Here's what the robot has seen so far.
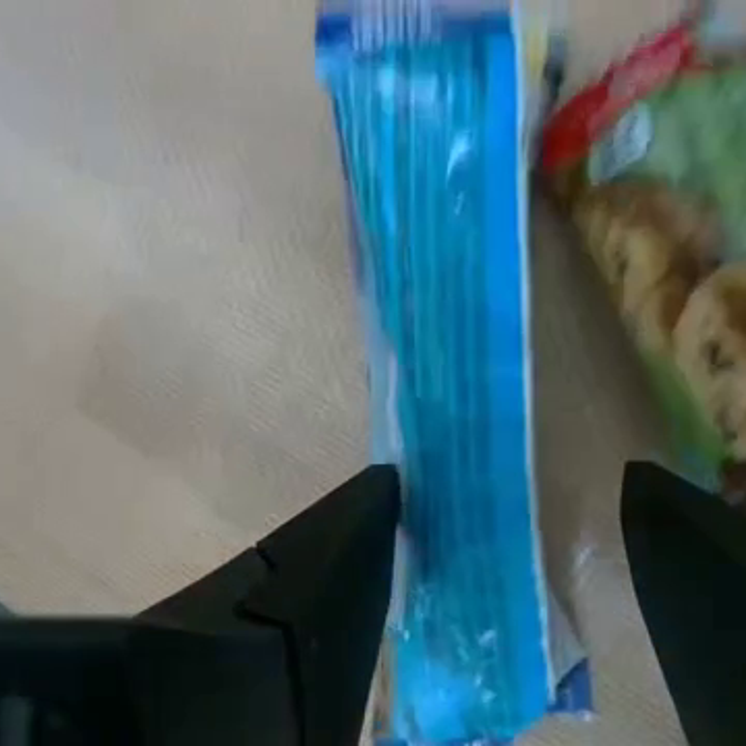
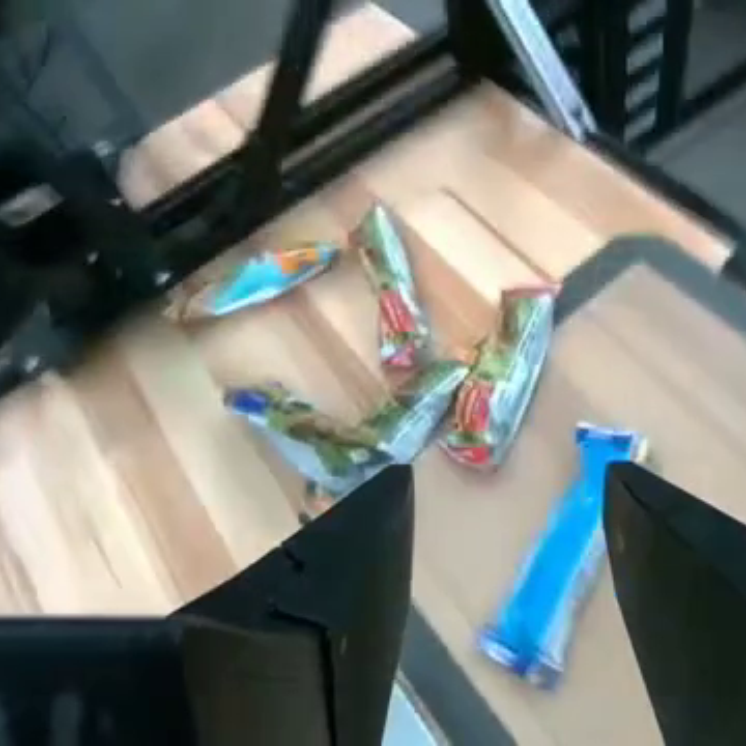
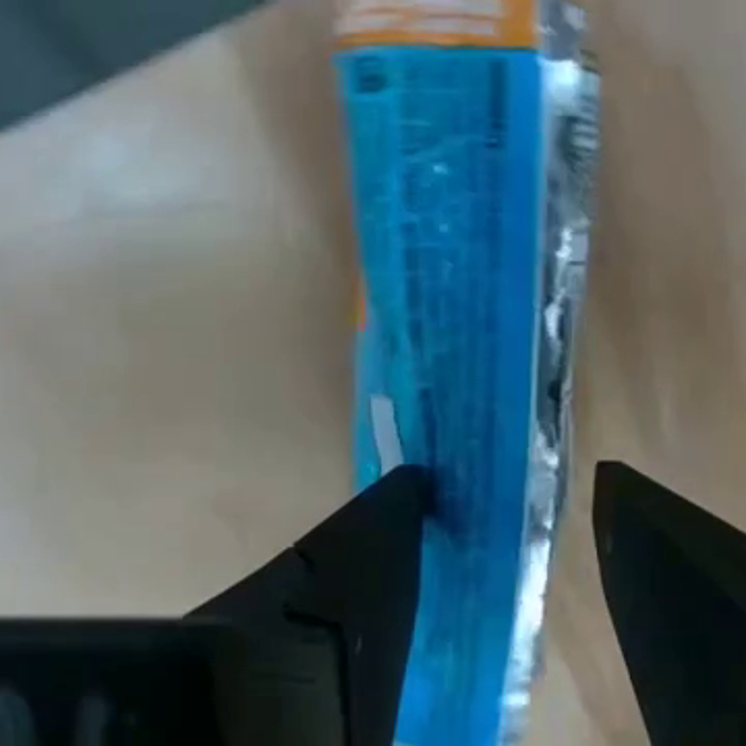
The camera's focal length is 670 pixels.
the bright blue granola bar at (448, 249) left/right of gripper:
Left
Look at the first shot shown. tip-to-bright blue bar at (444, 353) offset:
0.011m left / 0.025m up / 0.002m back
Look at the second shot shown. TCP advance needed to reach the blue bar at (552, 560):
0.190m
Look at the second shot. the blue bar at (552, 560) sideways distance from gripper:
0.039m right
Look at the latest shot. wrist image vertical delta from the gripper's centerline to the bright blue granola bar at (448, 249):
0.040m up
